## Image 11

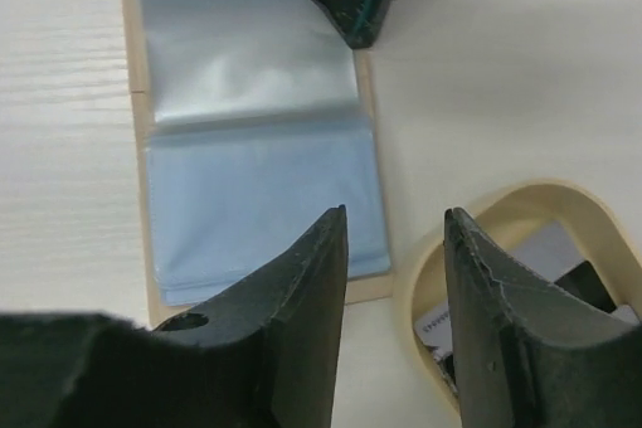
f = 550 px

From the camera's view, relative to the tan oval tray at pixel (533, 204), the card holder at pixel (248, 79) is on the left.
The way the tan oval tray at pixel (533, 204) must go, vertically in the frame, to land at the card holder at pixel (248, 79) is up.
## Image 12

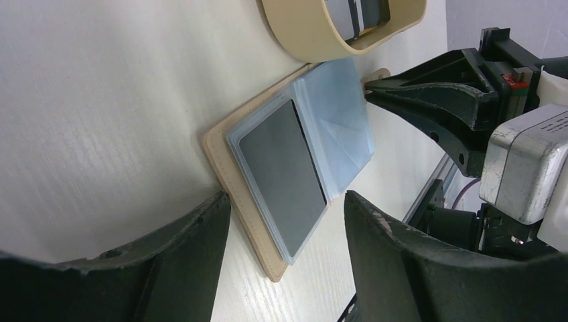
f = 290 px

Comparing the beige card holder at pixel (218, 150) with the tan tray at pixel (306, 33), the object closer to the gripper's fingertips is the beige card holder.
